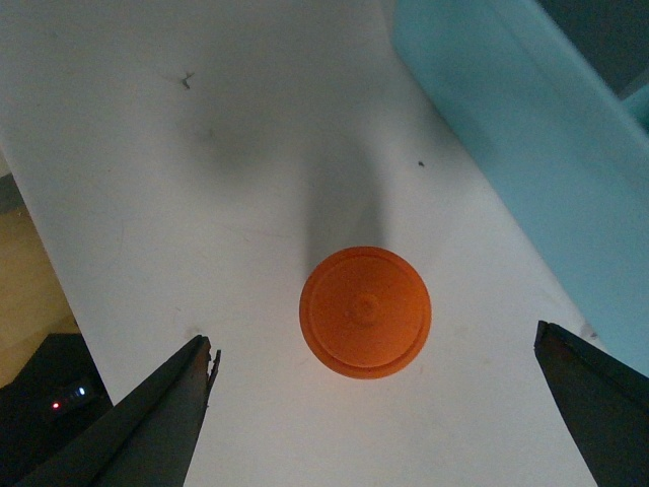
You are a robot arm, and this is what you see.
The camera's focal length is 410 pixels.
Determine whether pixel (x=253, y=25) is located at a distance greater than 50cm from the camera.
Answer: No.
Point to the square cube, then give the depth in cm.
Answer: I'd need a view that shows the square cube, and this one doesn't.
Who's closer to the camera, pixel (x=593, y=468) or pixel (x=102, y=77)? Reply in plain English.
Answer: Pixel (x=593, y=468) is nearer the lens.
